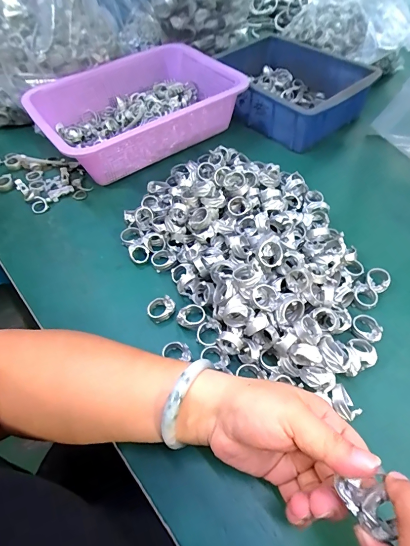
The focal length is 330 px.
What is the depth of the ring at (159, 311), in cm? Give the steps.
Endpoints: (149, 318), (173, 300)
True size ≈ 3.2 cm
Size in pixels = √((173 - 149)² + (318 - 300)²) = 30 px
Distance = focal length · true size / size in pixels = 330 · 3.2 / 30 = 35.2 cm
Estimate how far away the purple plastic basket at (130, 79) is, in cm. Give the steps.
Endpoints: (51, 142), (246, 76)
True size ≈ 33.6 cm
Size in pixels = √((246 - 51)² + (142 - 76)²) = 206 px
Distance = focal length · true size / size in pixels = 330 · 33.6 / 206 = 53.8 cm
